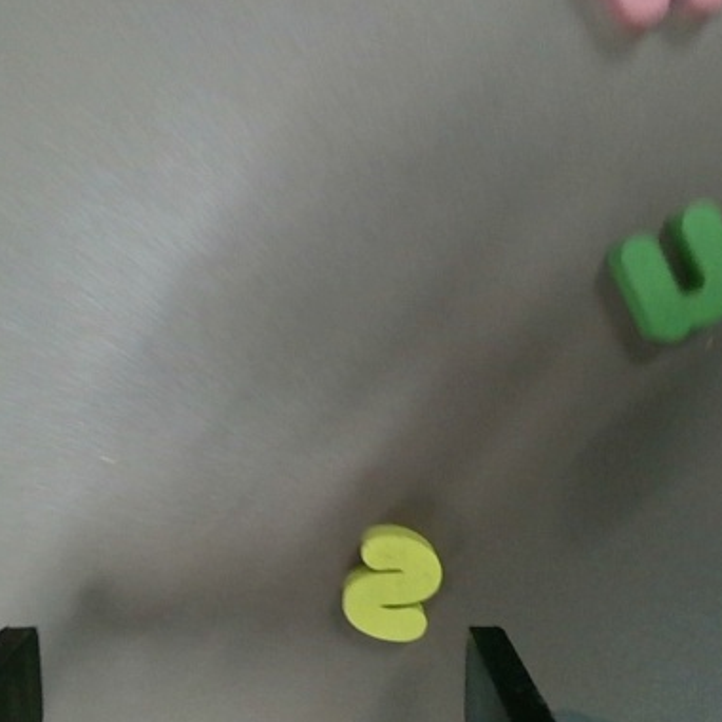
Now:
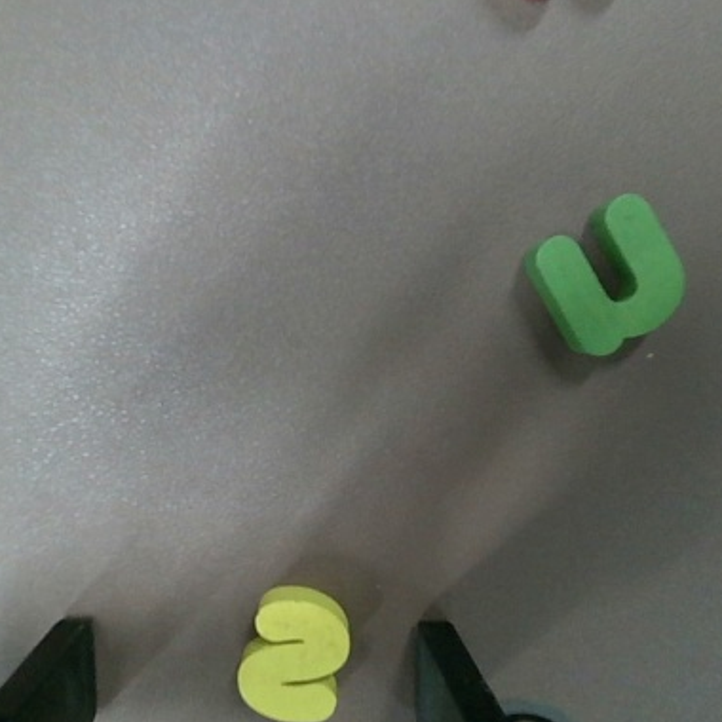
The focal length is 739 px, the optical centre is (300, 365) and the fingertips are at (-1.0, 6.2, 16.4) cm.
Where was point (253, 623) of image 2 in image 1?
[359, 552]
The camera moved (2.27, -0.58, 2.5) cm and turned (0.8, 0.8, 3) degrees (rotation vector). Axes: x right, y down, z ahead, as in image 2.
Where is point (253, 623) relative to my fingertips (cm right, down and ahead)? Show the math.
In image 1: (359, 552)
Lens distortion: small
Corrected for the turn = (359, 552) rotated by (-0.8, -0.8, -3) degrees = (359, 560)
Parallax in x = 359 − 253 = 106 px
Pixels from centre = 359 − 300 = 59 px
Depth = (focal length × move right − pixels from centre × move ahead) / parallax = (739 × 2.27 − 59 × 2.5) / 106 = (1677.53 − 147.5) / 106 = 1530.03 / 106 = 14.4 cm
Right of the camera = (x − centre x) × depth / focal length = (253 − 300) × 14.4 / 739 = -0.9 cm
Down from the camera = (y − centre y) × depth / focal length = (623 − 365) × 14.4 / 739 = 5.0 cm
Offset = (right, down, depth) − fingertips = (-0.9, 5.0, 14.4) − (-1.0, 6.2, 16.4) = (0.1, -1.2, -2.0) cm
If I closed now, would that point be between the fingertips? maybe
